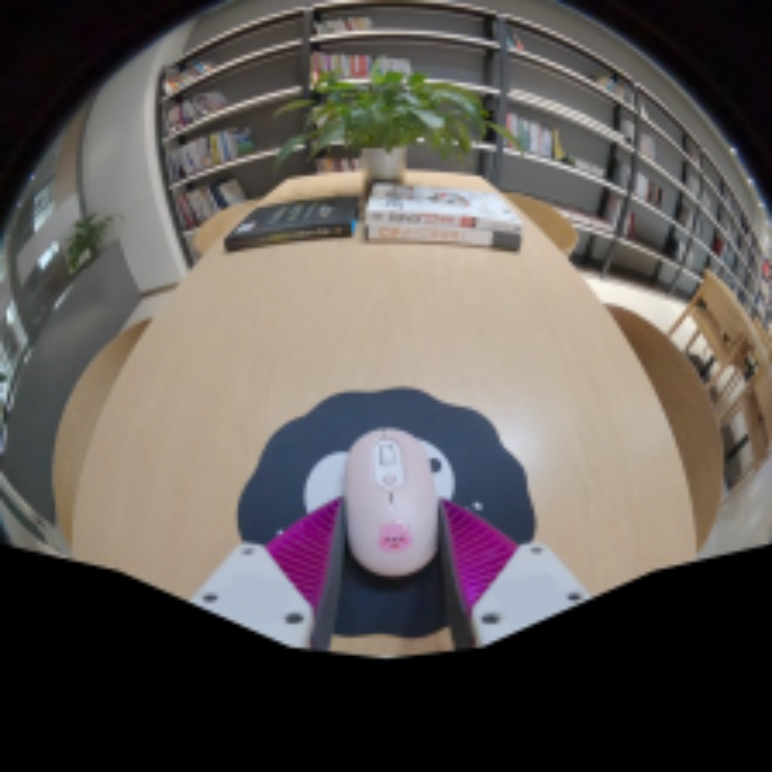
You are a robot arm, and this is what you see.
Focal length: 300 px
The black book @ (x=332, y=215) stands 3 cm high.
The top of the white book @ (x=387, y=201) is 5 cm above the tabletop.
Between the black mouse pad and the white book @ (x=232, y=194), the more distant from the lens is the white book.
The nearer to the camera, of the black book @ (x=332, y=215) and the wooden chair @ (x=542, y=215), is the black book.
